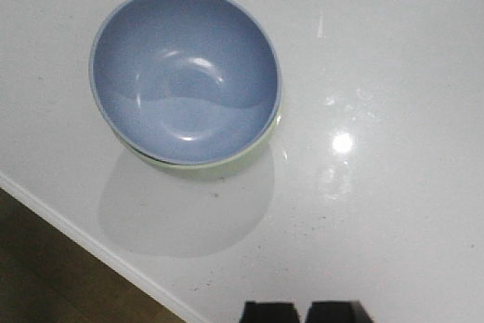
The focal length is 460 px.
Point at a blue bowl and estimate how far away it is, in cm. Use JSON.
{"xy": [184, 74], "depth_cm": 38.5}
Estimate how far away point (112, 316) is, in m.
1.11
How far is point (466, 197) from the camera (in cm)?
38.1
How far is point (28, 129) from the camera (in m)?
0.40
